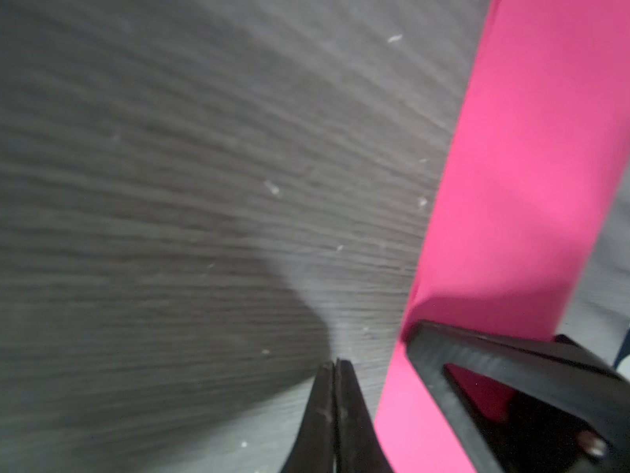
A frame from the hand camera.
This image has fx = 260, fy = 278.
how much further back is the spot at pixel <372, 394> compared to the spot at pixel <100, 428>
Give it in centimetres. Answer in a sentence.
How much farther the spot at pixel <372, 394> is than the spot at pixel <100, 428> from the camera: 5.2 centimetres.
At what distance from the camera does the strip located at <539, 164> appear (centimetres)? Answer in a sentence.
From the look of it, the strip located at <539, 164> is 10.4 centimetres from the camera.
which of the spot at pixel <240, 238> and the spot at pixel <455, 404> does the camera see from farther away
Answer in a sentence.
Between the spot at pixel <240, 238> and the spot at pixel <455, 404>, the more distant from the lens is the spot at pixel <455, 404>.
From the camera's point of view, how much farther is the spot at pixel <506, 229> than the spot at pixel <387, 117> (centimetres)? Answer in a sentence.
The spot at pixel <506, 229> sits deeper in the scene than the spot at pixel <387, 117>, by 2.6 centimetres.
is the spot at pixel <366, 21> further away than 5 centimetres from cam
Answer yes or no.
yes
For the log: distance between the spot at pixel <387, 117> and the strip located at <539, 164> (centimetres)? Answer in a sentence.
Measured in 3D, the distance from the spot at pixel <387, 117> to the strip located at <539, 164> is 7.3 centimetres.
I want to know how far the spot at pixel <366, 21> is from the spot at pixel <100, 428>. Give it in centimetres. Reply in plain English.
Straight-line distance, the spot at pixel <366, 21> to the spot at pixel <100, 428>: 12.1 centimetres.
